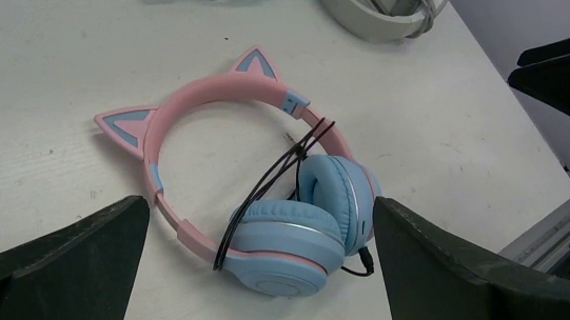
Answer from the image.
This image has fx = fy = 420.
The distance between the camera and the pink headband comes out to 325 millimetres.
